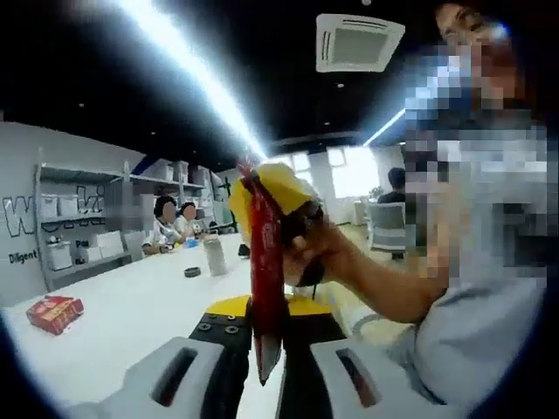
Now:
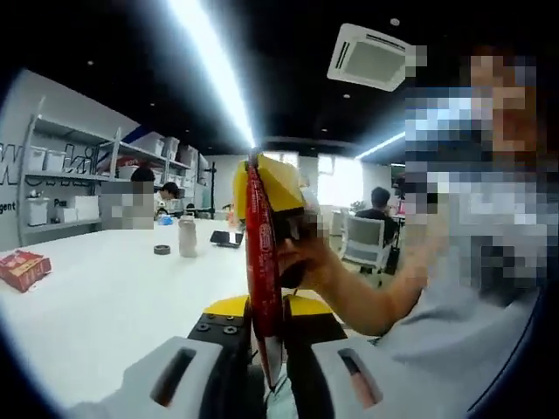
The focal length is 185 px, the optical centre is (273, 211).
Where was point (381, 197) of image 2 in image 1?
[398, 178]
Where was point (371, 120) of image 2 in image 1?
[370, 104]
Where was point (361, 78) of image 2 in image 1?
[349, 64]
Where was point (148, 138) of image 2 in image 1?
[156, 166]
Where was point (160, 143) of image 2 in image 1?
[169, 169]
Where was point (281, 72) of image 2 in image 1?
[272, 75]
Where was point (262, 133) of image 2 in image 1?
[267, 139]
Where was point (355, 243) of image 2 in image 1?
[381, 230]
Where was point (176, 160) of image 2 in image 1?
[189, 182]
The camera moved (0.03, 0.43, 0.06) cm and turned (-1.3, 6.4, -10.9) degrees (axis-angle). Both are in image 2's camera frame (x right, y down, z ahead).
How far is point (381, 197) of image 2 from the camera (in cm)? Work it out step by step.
Same point in image 1: (398, 178)
Lens distortion: too large to triangulate
Depth by eye ≈ 169.9 cm
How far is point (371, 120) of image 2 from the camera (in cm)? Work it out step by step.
Same point in image 1: (370, 104)
Lens distortion: too large to triangulate
Depth by eye ≈ 292.5 cm
